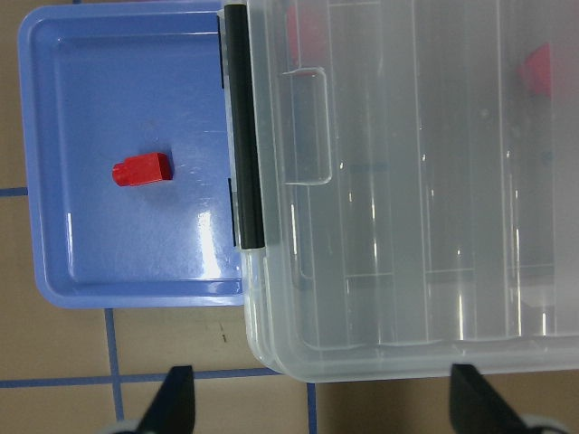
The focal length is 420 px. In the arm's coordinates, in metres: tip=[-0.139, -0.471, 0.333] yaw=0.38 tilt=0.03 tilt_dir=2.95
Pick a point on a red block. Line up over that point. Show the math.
Red block: at (149, 167)
Going straight down, the gripper lands at: (309, 242)
Gap right in the image: about -0.174 m
Gap up in the image: about 0.088 m
Image right, in the arm's axes = (cos(yaw), sin(yaw)) = (cos(0.38), sin(0.38)) = (0.929, 0.371)
Image up, in the arm's axes = (-sin(yaw), cos(yaw)) = (-0.371, 0.929)
Move = gap right * image right + gap up * image up = -0.174 * (0.929, 0.371) + 0.088 * (-0.371, 0.929) = (-0.194, 0.017) m
Target = tip + move = (-0.139, -0.471) + (-0.194, 0.017) = (-0.333, -0.454) m
Distance to move = sqrt((-0.194)^2 + 0.017^2) = 0.195 m
Lined up before the move (within 0.02 m)? 0.195 >= 0.02, so no
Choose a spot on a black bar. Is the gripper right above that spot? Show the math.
Black bar: at (250, 212)
Going straight down, the gripper lands at: (309, 242)
Gap right in the image: about -0.047 m
Gap up in the image: about 0.049 m
Image right, in the arm's axes = (cos(yaw), sin(yaw)) = (cos(0.38), sin(0.38)) = (0.929, 0.371)
Image up, in the arm's axes = (-sin(yaw), cos(yaw)) = (-0.371, 0.929)
Move = gap right * image right + gap up * image up = -0.047 * (0.929, 0.371) + 0.049 * (-0.371, 0.929) = (-0.062, 0.028) m
Target = tip + move = (-0.139, -0.471) + (-0.062, 0.028) = (-0.201, -0.443) m
Distance to move = sqrt((-0.062)^2 + 0.028^2) = 0.068 m
Lined up (within 0.02 m)? 0.068 >= 0.02, so no
